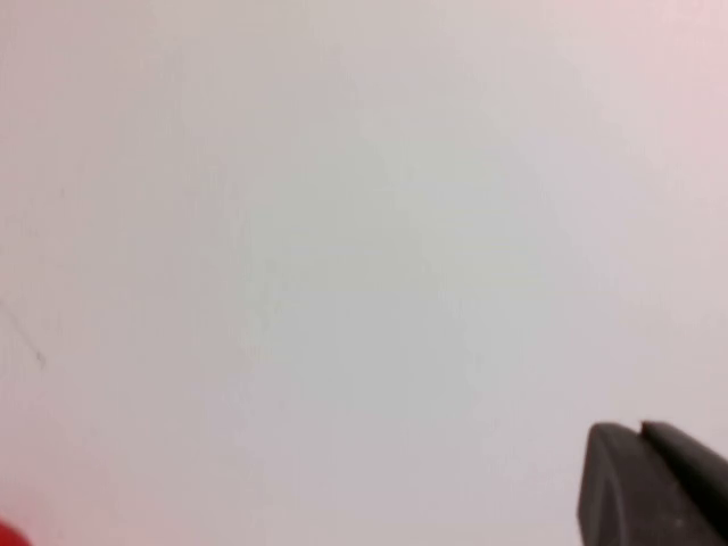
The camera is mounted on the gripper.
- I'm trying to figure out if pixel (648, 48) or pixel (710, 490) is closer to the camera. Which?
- Pixel (710, 490)
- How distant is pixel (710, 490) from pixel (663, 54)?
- Approximately 40.4 centimeters
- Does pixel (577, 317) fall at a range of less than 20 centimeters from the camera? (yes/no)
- No
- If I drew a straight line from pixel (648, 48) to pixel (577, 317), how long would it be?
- Approximately 17.6 centimeters
